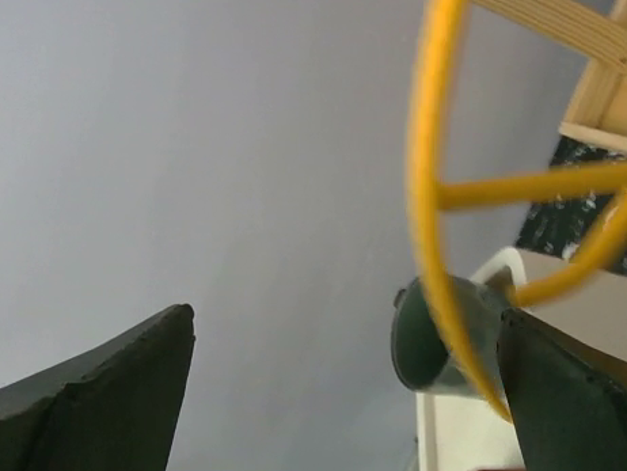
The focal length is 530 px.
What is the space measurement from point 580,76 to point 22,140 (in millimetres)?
754

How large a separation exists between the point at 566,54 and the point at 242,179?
499 mm

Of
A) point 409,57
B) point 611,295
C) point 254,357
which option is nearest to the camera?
point 611,295

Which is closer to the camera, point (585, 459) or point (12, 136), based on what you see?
point (585, 459)

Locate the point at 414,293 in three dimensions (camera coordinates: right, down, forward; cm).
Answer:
(8.1, 4.7, 42.0)

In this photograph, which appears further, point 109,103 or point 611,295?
point 109,103

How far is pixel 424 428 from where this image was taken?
19.33 inches

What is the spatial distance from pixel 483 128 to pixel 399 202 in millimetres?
163

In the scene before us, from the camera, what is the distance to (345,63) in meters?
0.689

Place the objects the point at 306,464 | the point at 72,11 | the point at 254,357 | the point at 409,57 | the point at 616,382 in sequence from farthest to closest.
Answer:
the point at 306,464 → the point at 254,357 → the point at 409,57 → the point at 72,11 → the point at 616,382

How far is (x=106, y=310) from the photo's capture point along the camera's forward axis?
729 mm

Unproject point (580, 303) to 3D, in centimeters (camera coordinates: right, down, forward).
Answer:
(19.6, 5.0, 37.7)

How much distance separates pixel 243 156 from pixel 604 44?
474 mm

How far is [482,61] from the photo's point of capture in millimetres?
728

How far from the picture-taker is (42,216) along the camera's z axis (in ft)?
2.208

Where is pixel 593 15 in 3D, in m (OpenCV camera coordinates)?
(0.337, -0.265, 0.619)

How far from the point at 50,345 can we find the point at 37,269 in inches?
4.37

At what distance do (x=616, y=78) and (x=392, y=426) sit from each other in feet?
2.101

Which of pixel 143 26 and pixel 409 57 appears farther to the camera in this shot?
pixel 409 57

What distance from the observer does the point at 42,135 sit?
0.643 meters

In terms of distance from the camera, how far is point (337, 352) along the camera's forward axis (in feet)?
2.722

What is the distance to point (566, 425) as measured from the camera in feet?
0.321

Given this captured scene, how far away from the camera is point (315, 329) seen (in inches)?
31.84
